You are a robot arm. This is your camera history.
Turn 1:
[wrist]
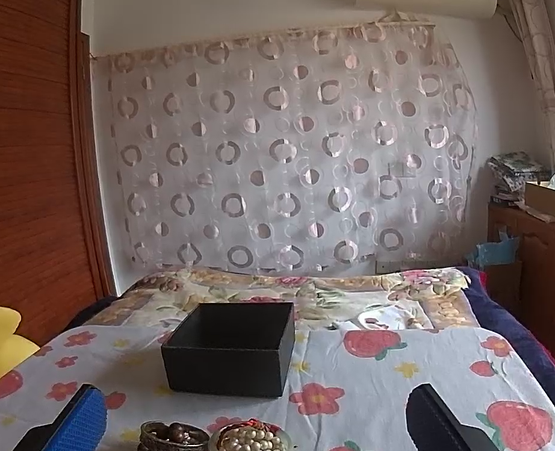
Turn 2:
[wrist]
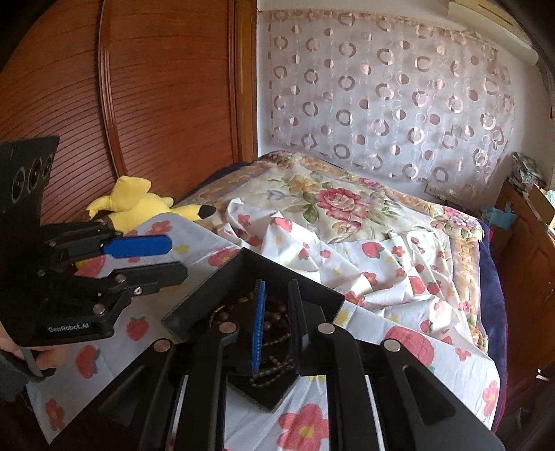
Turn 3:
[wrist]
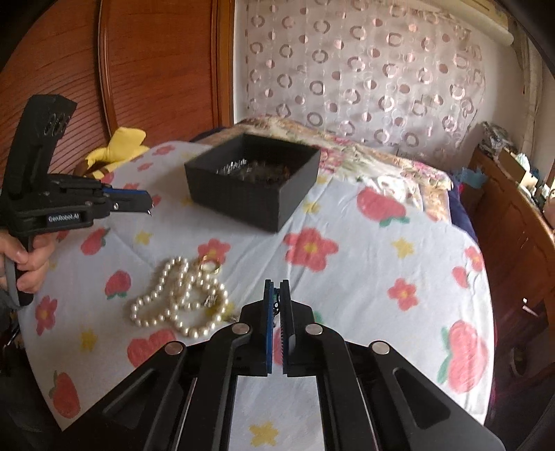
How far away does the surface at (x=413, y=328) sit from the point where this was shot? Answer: 0.15 meters.
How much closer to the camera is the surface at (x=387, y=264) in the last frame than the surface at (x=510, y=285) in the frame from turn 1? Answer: 1.45 meters.
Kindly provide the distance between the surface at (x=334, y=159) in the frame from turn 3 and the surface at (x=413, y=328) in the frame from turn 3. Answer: 0.97 meters.
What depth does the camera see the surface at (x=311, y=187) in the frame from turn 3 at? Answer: 0.30 meters.
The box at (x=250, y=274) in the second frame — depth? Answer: 0.25 meters.
